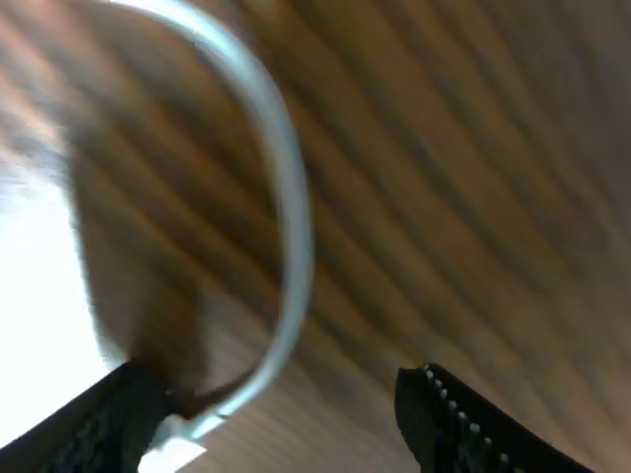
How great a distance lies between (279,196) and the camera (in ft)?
0.290

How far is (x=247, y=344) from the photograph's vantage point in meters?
0.099

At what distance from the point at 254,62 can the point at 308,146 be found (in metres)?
0.019

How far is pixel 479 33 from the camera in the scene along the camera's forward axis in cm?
8.6

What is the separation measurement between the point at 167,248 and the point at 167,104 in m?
0.029

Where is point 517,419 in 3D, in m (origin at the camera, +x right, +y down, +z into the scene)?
(0.059, 0.054, 0.129)

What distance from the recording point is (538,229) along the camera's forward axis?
0.349ft

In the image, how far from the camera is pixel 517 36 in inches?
3.48

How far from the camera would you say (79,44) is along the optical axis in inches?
2.77

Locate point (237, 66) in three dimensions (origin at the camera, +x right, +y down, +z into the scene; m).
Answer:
(-0.015, -0.031, 0.078)

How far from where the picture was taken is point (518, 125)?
9.5cm

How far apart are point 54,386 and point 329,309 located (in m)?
0.065

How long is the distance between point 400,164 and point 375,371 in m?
0.053

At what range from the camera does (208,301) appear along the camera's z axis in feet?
0.304

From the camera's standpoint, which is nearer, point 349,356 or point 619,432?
point 349,356

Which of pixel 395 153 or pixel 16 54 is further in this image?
pixel 395 153

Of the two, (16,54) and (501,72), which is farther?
(501,72)

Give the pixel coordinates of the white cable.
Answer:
(285, 237)
